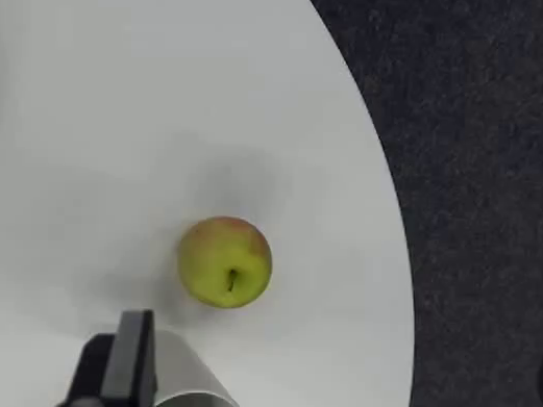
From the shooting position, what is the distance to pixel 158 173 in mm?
522

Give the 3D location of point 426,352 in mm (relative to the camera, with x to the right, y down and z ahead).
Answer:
(349, 340, 1640)

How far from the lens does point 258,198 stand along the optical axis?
0.558m

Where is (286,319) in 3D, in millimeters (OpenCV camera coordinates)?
(12, 99, 604)

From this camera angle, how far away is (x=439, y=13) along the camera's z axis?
1.383 meters

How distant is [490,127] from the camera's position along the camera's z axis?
1.501 meters

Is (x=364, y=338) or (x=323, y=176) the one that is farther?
(x=364, y=338)

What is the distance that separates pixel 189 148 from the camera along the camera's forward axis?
524 millimetres

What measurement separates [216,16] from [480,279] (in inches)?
49.66

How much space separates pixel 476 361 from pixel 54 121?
1.433 metres

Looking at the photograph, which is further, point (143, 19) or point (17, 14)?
point (143, 19)

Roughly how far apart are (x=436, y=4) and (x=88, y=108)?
1.030 m

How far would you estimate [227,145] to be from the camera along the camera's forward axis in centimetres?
53.5

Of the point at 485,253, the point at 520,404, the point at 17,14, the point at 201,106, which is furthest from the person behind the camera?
the point at 520,404

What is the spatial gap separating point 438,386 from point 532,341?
0.251 m

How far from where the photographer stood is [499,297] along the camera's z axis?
5.431 ft

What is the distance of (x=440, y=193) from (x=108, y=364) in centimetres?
143.3

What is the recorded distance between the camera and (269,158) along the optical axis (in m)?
0.551

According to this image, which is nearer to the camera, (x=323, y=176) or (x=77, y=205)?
(x=77, y=205)

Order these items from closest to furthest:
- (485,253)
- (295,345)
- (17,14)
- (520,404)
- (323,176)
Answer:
(17,14), (323,176), (295,345), (485,253), (520,404)

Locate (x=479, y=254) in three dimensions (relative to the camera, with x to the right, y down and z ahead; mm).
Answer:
(448, 113, 1596)

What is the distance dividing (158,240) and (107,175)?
67 mm

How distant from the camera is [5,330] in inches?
20.43
